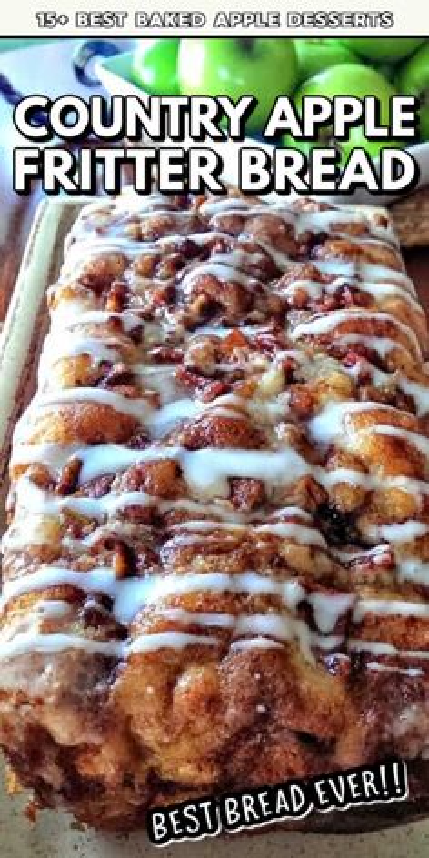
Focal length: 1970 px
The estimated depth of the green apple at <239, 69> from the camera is 4 feet.
